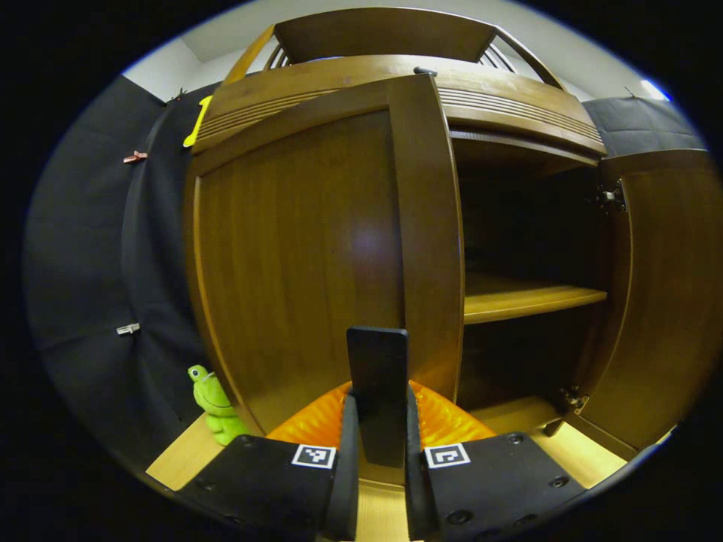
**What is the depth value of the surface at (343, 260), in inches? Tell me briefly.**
Along the camera's viewing axis, the surface at (343, 260) is 6.3 in out.

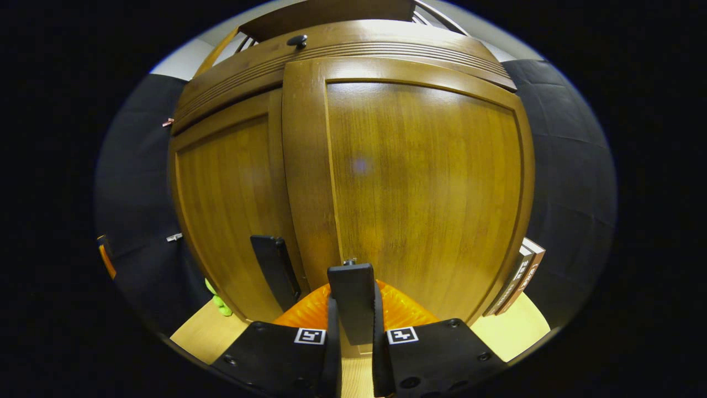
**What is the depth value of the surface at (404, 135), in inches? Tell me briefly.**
Along the camera's viewing axis, the surface at (404, 135) is 5.2 in out.

